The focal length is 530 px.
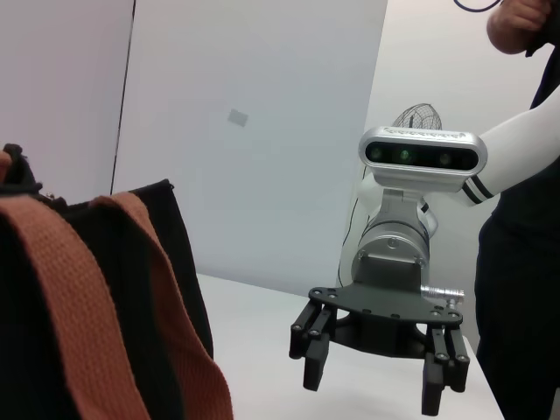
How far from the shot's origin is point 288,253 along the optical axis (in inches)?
35.14

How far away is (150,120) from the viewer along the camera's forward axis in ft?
2.933

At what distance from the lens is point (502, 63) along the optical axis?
1.839 m

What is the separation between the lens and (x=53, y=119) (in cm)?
73.5

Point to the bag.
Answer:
(180, 262)

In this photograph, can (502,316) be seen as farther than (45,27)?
Yes

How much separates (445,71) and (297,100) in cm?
119.7

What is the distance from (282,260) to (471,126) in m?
1.257

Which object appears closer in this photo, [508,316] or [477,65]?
[508,316]

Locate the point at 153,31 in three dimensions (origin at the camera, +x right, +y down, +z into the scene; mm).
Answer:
(-196, -295, 874)

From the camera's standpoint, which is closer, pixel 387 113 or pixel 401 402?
pixel 401 402

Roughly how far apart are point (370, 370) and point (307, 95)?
0.445m

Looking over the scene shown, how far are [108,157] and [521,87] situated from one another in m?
1.504

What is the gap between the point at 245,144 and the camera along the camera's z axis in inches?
34.64

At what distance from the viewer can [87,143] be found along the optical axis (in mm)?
824

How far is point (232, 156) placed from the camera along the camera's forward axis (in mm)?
886

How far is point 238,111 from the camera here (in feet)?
2.866

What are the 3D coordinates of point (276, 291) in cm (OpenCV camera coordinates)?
(0.4, 12.8, 85.8)
